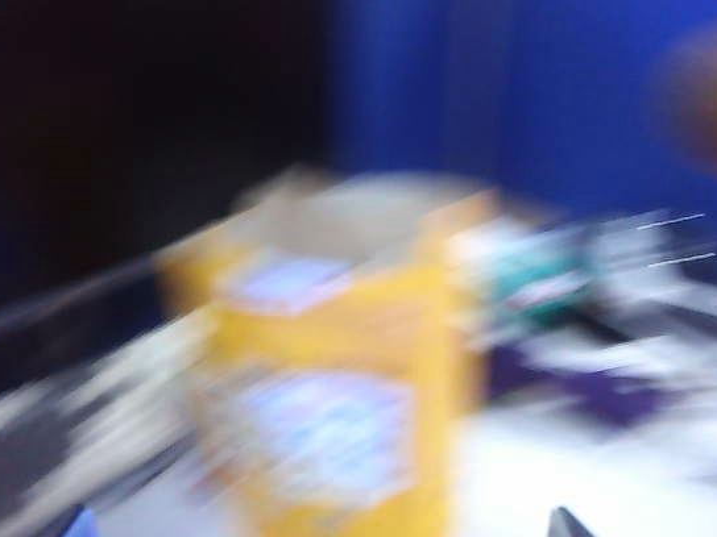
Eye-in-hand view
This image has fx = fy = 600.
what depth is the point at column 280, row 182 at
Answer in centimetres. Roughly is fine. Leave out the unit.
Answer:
60
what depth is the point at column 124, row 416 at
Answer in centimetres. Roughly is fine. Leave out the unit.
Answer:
56
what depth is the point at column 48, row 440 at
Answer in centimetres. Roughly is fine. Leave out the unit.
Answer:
54
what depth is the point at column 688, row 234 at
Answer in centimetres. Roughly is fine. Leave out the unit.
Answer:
73
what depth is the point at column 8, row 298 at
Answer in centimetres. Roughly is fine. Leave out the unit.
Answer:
46
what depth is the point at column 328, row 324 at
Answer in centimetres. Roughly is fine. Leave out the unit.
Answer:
31
